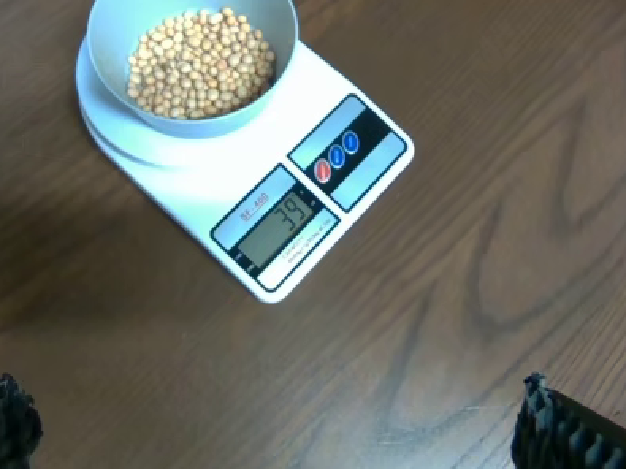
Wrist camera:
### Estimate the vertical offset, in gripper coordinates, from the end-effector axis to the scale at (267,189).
Down by 4.9 centimetres

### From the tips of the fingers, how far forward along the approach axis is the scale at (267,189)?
24.4 centimetres

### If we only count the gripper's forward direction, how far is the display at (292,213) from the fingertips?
23.6 centimetres

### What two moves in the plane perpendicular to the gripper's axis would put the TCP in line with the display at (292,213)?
Right by 0.9 centimetres; down by 6.3 centimetres

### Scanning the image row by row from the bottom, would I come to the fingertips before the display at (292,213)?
Yes

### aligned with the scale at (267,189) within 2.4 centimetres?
No

